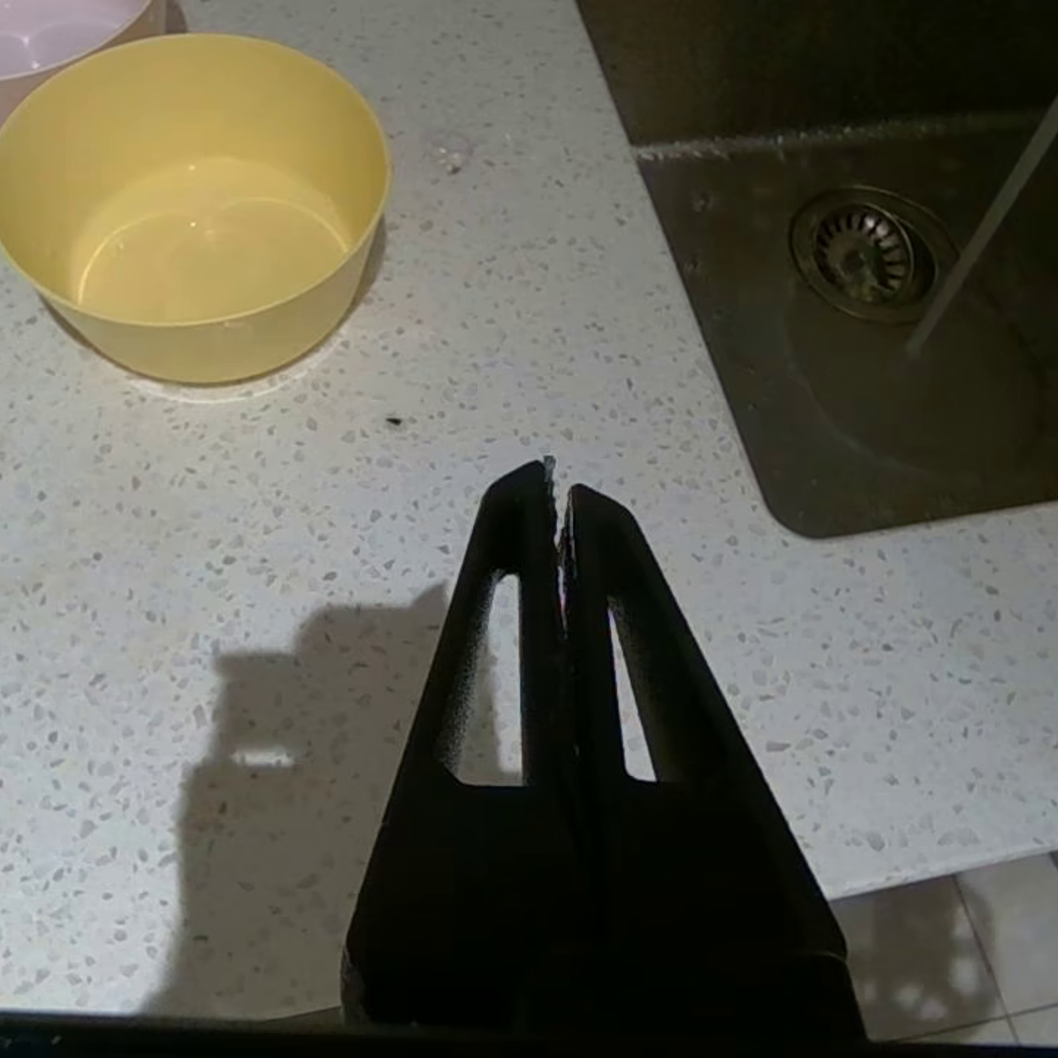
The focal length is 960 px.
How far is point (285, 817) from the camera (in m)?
0.252
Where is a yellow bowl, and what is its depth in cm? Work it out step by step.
Position in the image: (191, 207)
Opposite edges: (71, 66), (334, 329)
Size in the image = sqrt((334 - 71)**2 + (329 - 66)**2) = 372 px
Physical size ~ 12.1 cm
Depth = focal length * physical size / size in the image = 960 * 12.1 / 372 = 31.2 cm
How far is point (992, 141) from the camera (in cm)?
71.2
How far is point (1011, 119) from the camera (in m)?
0.708
